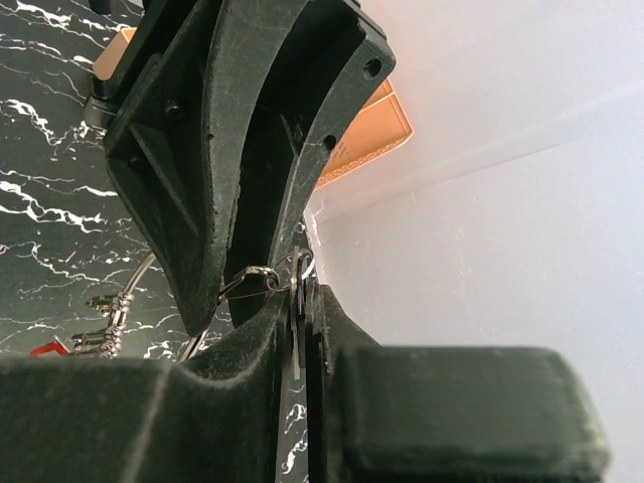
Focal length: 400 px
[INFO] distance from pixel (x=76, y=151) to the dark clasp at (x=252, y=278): 0.474 metres.
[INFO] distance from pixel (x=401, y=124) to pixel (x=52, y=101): 0.541 metres.
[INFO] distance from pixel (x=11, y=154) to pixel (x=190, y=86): 0.440 metres.
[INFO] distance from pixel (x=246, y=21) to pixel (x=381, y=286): 0.699 metres.
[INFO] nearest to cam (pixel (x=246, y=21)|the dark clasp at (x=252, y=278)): Pixel (x=246, y=21).
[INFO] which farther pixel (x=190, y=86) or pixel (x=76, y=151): Pixel (x=76, y=151).
